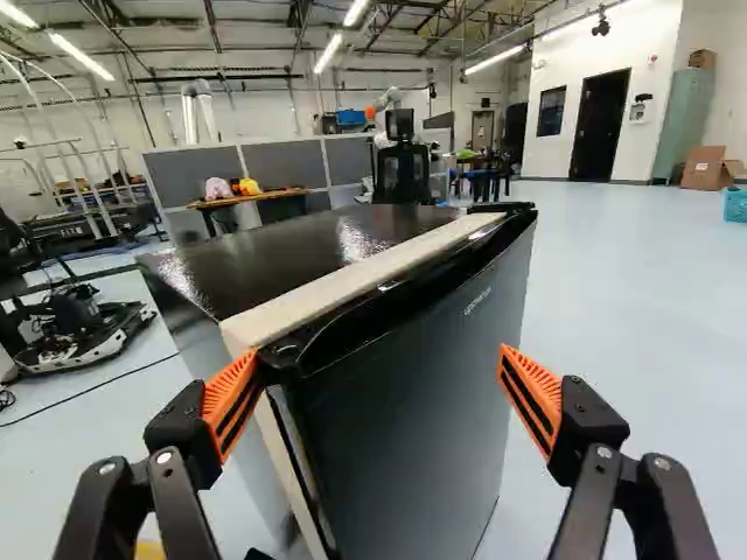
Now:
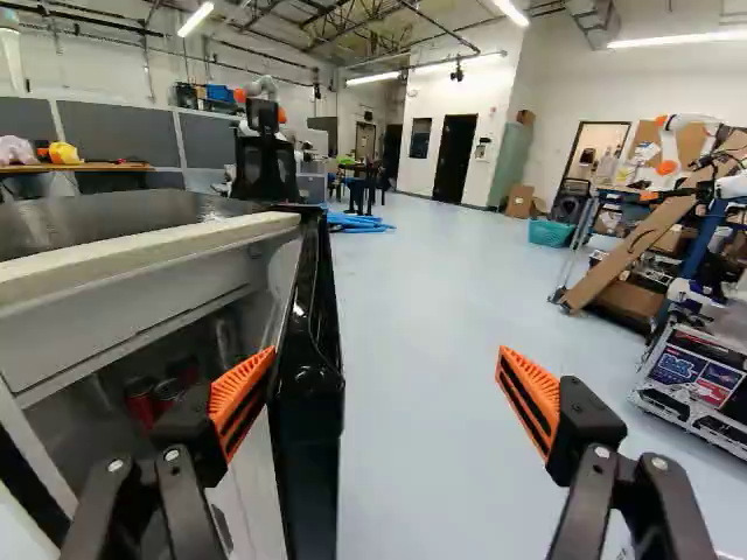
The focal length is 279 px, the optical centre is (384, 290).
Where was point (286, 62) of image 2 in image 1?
[403, 71]
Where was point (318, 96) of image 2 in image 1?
[433, 95]
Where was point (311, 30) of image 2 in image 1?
[425, 32]
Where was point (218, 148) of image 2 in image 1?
[355, 165]
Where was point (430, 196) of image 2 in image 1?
[566, 178]
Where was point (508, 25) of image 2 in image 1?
out of view
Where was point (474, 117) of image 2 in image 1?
[625, 72]
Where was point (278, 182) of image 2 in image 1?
[413, 186]
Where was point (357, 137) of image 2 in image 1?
[473, 127]
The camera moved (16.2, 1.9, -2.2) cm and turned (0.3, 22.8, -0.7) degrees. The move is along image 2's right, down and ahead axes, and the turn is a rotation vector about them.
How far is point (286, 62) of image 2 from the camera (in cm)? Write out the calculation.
In image 1: (403, 71)
Lens distortion: small
Corrected for the turn = (403, 71) rotated by (-0.3, -22.8, 0.7) degrees = (292, 62)
Parallax in x = 292 − 286 = 6 px, too small to triangulate
Depth by eye ≈ 658.2 cm
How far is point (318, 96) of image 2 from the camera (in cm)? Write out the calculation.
In image 1: (433, 95)
Lens distortion: small
Corrected for the turn = (433, 95) rotated by (-0.3, -22.8, 0.7) degrees = (323, 95)
Parallax in x = 323 − 318 = 5 px, too small to triangulate
Depth by eye ≈ 708.7 cm
